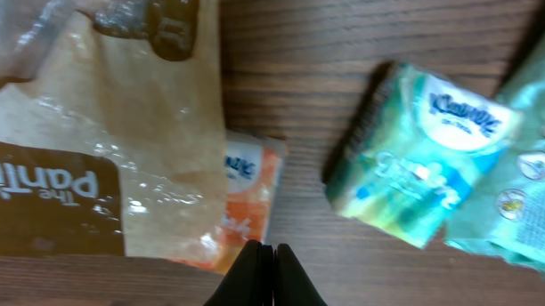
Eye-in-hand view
- Guess how far the point at 394,245 is from the lens. Measure in centimeters. No need to be exact. Number only.
= 18
- quick q: the point at 327,108 under 6 centimeters from the cam? (Y/N)
= N
- Estimate the camera's range to the point at 112,45. Measure in centimeters. No need to be exact. Number only.
= 10
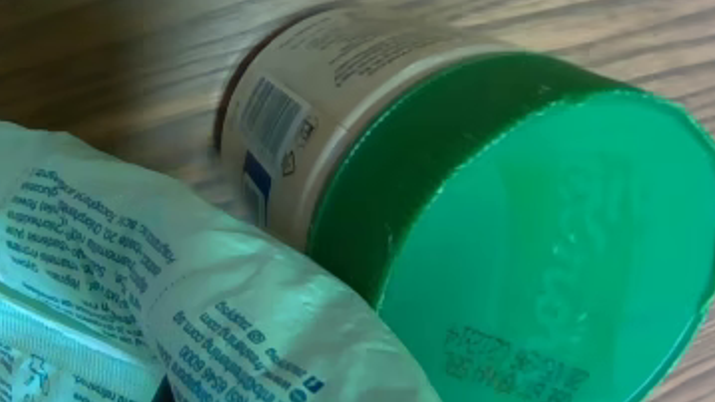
- Guess how far the point at 74,395 is from the lens. Measure in centimeters. No need to be exact. Number only.
= 10
- quick q: the point at 413,381 under 10 centimeters from the cam? (Y/N)
= Y
- Estimate the camera's range to the point at 411,198. Measure in centimeters. No need to be exact. Number only.
= 10
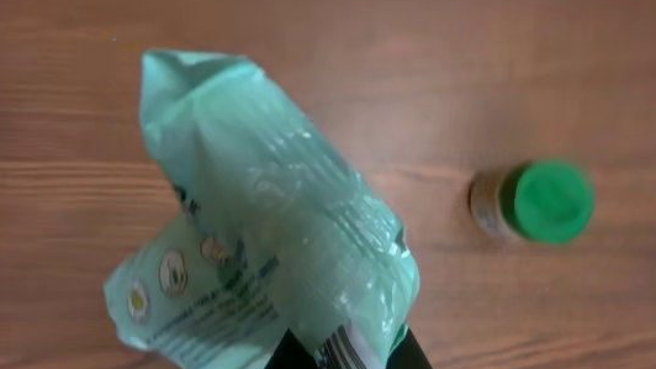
- Guess how far the point at 503,132 is from the lens. Measure in centimeters. No need to be exact. Number only.
= 37
- quick q: the point at 572,19 under 30 centimeters from the cam? (Y/N)
= N
- Estimate the camera's range to the point at 371,161. Measure in centimeters. No need to be exact. Number only.
= 36
